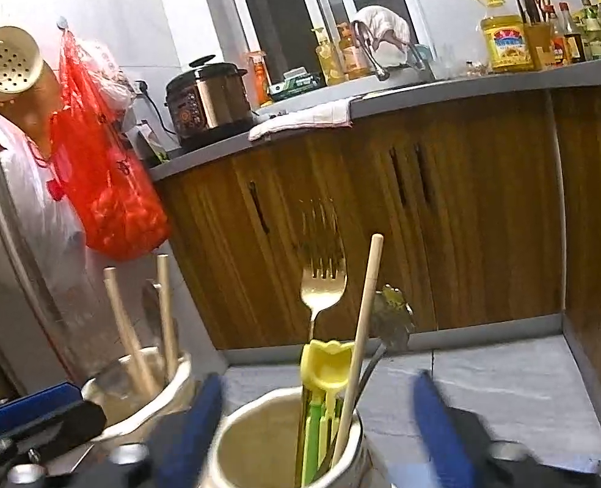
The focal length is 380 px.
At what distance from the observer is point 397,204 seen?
97.3 centimetres

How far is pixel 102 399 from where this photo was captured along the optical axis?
197 millimetres

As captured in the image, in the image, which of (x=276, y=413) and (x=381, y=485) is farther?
(x=276, y=413)

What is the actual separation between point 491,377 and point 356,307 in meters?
0.47

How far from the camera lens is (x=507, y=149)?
2.732 ft

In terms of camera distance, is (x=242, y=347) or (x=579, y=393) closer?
(x=579, y=393)

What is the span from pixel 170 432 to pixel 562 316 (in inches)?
47.34

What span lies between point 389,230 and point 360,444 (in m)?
0.89

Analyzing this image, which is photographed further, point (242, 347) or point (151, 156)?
point (242, 347)

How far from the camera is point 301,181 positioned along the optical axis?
1022 mm

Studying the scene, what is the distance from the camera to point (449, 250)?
97.6 centimetres

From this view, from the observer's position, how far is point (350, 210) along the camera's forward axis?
1.01 m

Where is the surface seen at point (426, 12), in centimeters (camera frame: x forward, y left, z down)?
(122.0, -47.7, -92.9)

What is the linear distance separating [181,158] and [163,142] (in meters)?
0.25

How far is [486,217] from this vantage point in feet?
2.99

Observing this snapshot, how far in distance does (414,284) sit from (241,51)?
50.59 inches

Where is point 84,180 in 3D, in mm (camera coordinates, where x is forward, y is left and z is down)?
(786, 514, -164)

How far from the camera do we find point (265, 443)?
19.3 cm

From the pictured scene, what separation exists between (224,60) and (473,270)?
1215mm

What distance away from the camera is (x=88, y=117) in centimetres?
79.5

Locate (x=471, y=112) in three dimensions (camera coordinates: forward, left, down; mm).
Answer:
(830, -417, -338)

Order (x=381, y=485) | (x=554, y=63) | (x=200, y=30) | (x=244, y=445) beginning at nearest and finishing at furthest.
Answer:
(x=381, y=485) → (x=244, y=445) → (x=554, y=63) → (x=200, y=30)

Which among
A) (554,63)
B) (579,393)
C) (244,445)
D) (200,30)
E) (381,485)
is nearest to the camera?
(381,485)
